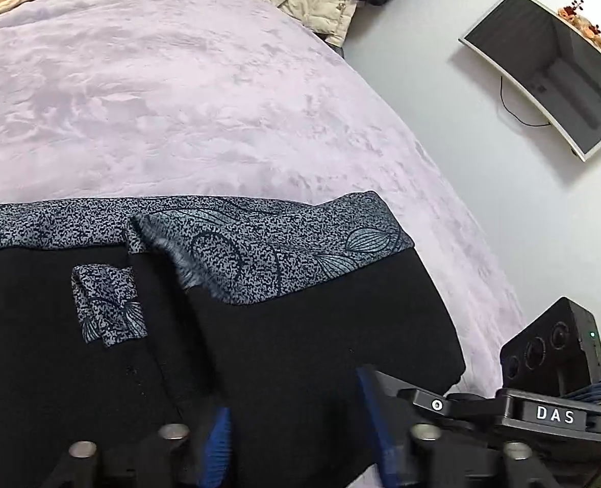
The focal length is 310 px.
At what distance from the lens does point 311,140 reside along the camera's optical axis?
349 millimetres

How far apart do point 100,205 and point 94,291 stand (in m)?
0.052

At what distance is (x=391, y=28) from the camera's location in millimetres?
1376

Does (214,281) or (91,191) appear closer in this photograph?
(214,281)

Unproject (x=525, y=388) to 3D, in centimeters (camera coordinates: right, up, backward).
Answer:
(15.3, -9.0, -15.5)

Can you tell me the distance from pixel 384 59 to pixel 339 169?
1482mm

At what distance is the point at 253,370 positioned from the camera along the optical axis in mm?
128

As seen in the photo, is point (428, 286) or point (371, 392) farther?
point (428, 286)

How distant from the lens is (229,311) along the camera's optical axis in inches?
5.56

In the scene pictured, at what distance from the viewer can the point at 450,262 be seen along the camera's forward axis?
35.9 cm

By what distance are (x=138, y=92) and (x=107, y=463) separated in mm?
310

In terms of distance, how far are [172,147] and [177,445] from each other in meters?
0.228

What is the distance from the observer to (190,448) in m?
0.065

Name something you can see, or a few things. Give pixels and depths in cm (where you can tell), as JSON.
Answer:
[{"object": "lavender bed cover", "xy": [145, 95], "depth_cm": 25.7}, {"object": "grey patterned waistband", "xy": [247, 248], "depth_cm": 16.6}, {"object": "curved monitor", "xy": [552, 70]}]

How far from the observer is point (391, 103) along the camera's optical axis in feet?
4.729

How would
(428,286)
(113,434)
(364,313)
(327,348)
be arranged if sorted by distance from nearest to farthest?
1. (113,434)
2. (327,348)
3. (364,313)
4. (428,286)

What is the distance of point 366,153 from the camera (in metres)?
0.397

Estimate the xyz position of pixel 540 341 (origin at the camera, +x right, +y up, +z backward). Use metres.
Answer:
(0.162, -0.058, -0.158)
